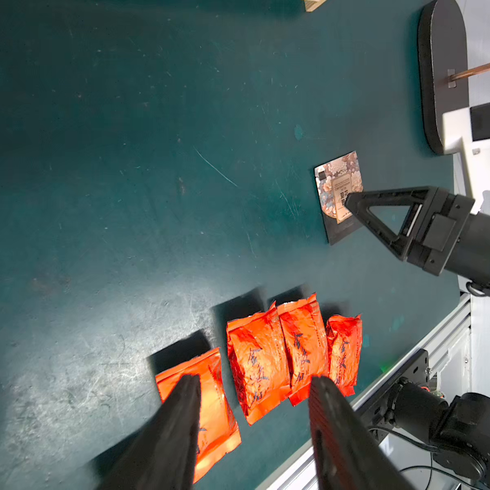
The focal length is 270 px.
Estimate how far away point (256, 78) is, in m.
0.25
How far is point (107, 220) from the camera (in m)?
0.19
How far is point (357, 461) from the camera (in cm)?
6.1
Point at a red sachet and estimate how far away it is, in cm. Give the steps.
Pixel: (257, 344)
Edges: (248, 317), (271, 410)
Apparent span = sqrt((271 - 248)**2 + (410 - 317)**2) = 96 px
Actual span ~ 9.1 cm
Distance from the camera = focal length * actual span / apparent span = 270 * 9.1 / 96 = 25.6 cm
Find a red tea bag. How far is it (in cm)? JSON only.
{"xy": [344, 329], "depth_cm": 31.4}
